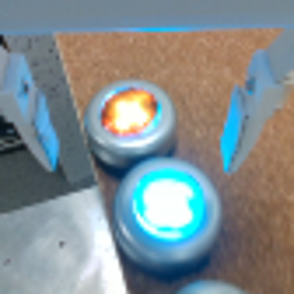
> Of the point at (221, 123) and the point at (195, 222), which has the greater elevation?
The point at (195, 222)
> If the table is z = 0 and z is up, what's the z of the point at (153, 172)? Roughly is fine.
4 centimetres
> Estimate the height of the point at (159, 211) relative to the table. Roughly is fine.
4 centimetres
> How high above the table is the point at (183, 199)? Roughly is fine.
4 centimetres
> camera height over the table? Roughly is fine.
25 centimetres
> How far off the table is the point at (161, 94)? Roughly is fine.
4 centimetres
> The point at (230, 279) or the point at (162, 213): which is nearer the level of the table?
The point at (230, 279)
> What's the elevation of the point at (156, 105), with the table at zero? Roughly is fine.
4 centimetres
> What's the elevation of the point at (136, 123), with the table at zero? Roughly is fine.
4 centimetres
